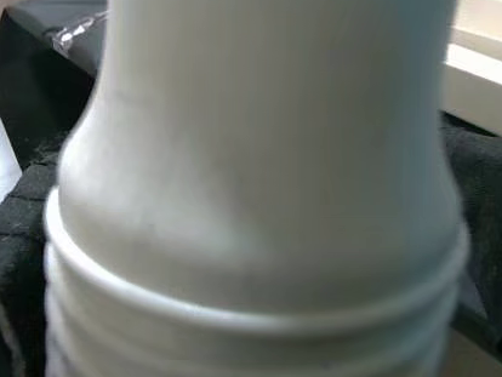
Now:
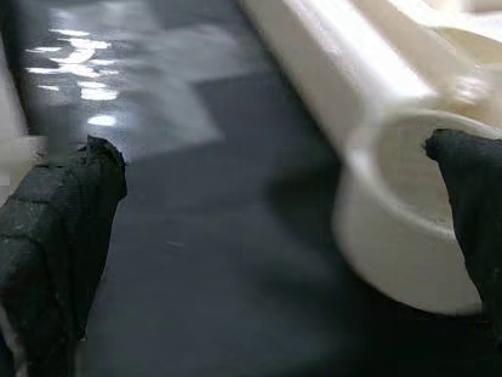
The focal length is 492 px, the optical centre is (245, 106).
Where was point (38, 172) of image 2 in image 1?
on the gripper
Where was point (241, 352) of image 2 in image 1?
out of view
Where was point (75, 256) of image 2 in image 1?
on the gripper
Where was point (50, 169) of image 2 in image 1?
on the gripper
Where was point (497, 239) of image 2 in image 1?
on the gripper
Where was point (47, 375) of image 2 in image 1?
on the gripper
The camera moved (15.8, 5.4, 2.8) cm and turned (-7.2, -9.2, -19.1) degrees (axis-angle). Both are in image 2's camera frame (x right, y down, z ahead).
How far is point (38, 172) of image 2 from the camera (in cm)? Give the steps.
Same point in image 1: it moves with the camera, so can't triangulate
Depth by eye: about 8.2 cm
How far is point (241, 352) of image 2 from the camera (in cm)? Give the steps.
Same point in image 1: out of view, so can't triangulate
Depth by eye: about 12.7 cm
